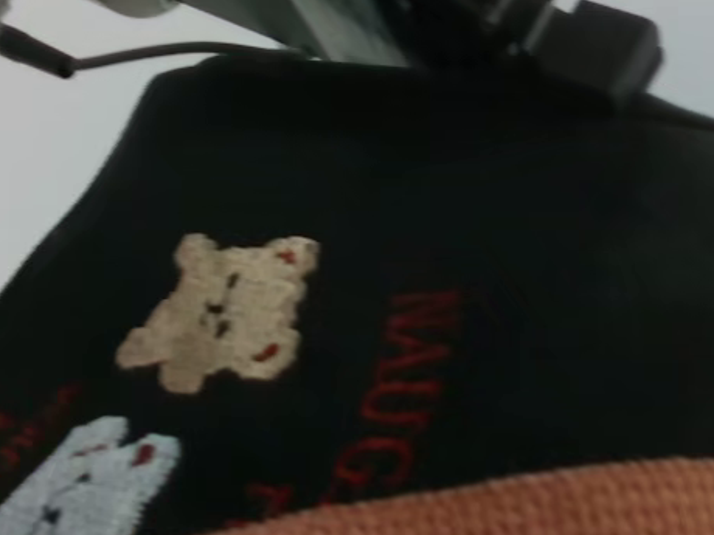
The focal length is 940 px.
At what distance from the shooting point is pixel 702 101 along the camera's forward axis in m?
0.65

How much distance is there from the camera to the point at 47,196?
71.4 centimetres

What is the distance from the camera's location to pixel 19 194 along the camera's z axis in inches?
27.84

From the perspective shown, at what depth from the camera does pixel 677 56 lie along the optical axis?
68.2cm

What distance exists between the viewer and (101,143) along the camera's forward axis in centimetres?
71.0

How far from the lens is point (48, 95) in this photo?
68.7cm

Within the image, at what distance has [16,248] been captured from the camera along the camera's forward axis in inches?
28.43
